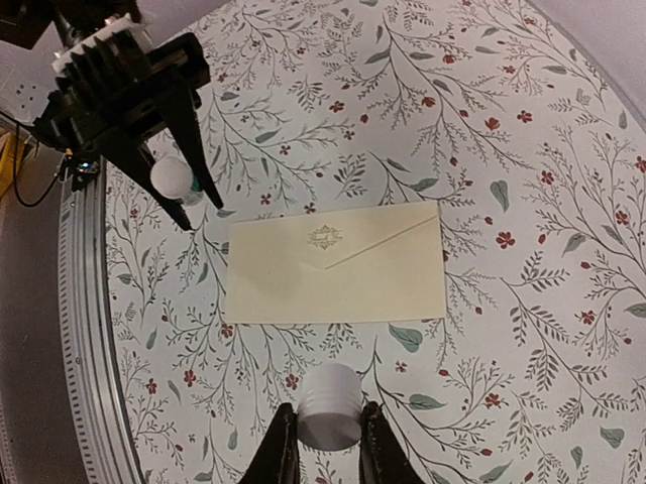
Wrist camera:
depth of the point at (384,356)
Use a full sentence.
The range from the camera to the point at (384,356) is 28.7 cm.
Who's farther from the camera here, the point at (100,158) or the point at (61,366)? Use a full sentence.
From the camera's viewpoint, the farther of the point at (100,158) and the point at (61,366) is the point at (100,158).
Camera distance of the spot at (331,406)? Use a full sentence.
The camera sees the spot at (331,406) at a depth of 8.7 cm.
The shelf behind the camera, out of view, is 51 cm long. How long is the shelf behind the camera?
The shelf is 51 cm long.
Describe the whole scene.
A cream envelope lies on a pale surface printed with leaves, thin branches and small red flowers. Black gripper fingers with a rounded white part between them come in from the bottom edge. Another black mechanical hand with white parts reaches in from the upper left.
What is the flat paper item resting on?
A floral-patterned surface
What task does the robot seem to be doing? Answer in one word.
Reaching
